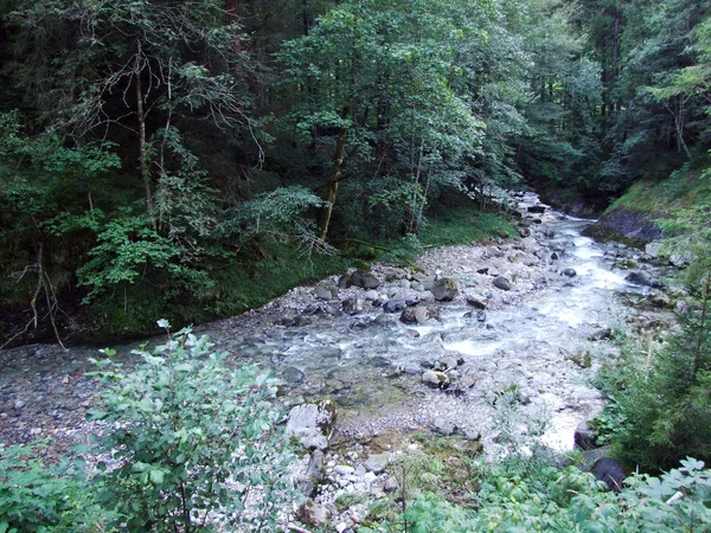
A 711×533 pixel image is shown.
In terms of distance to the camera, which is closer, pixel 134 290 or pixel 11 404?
pixel 11 404

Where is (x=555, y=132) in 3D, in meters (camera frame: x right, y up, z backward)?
(12.13, 8.17, -25.33)

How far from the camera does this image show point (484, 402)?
6801 millimetres

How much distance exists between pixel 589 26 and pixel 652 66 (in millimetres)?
13184

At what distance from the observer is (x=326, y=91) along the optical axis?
36.8ft

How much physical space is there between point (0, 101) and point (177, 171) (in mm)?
4302

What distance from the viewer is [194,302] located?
980 centimetres

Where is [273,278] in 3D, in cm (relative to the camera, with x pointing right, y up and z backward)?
(-222, -34, -1124)

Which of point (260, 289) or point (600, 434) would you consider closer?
point (600, 434)

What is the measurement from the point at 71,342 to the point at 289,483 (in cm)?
791

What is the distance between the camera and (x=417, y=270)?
13391 millimetres

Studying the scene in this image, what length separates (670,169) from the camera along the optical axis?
18.5m

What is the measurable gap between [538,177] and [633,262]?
15.7m

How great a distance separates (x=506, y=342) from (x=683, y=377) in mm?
5170

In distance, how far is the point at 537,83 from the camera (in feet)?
84.2

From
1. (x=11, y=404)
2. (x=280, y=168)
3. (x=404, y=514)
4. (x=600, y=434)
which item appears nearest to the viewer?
(x=404, y=514)

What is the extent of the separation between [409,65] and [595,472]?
940 cm

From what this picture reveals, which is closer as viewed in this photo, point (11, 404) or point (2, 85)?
point (11, 404)

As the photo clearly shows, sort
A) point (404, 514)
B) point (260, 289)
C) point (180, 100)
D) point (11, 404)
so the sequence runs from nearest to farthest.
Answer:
point (404, 514) < point (11, 404) < point (180, 100) < point (260, 289)

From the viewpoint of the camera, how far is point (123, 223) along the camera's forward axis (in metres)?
8.66

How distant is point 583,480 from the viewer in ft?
10.1

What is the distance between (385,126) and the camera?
43.5ft

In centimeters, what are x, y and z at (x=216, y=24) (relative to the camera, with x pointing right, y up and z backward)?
(-320, 557, -958)
